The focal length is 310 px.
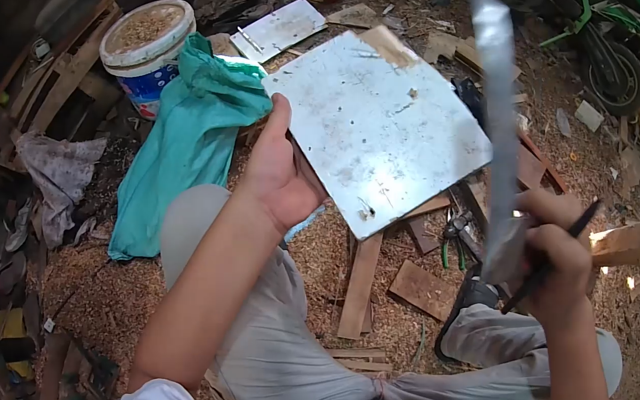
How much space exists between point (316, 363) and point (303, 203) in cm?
26.7

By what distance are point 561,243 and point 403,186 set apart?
163mm

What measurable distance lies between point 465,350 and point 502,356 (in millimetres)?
148

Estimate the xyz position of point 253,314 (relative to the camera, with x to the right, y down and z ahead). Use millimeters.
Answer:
(-83, 138, 356)

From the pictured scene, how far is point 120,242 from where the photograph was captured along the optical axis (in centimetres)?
74.6

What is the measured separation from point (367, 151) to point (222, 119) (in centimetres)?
53.0

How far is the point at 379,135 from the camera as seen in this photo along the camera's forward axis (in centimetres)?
30.8

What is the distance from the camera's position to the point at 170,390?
0.730 ft

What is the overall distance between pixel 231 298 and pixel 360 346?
1.910 feet

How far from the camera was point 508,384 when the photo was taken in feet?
1.08

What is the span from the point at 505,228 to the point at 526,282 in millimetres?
76

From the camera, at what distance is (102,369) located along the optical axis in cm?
68.1

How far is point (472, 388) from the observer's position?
36.5cm

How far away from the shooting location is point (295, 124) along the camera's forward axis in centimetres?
32.9

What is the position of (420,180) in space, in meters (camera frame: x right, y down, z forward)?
(0.096, -0.020, 0.291)

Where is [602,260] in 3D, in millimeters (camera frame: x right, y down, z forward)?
(824, 141, 618)

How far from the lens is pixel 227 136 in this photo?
756 millimetres

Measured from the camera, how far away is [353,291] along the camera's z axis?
753mm
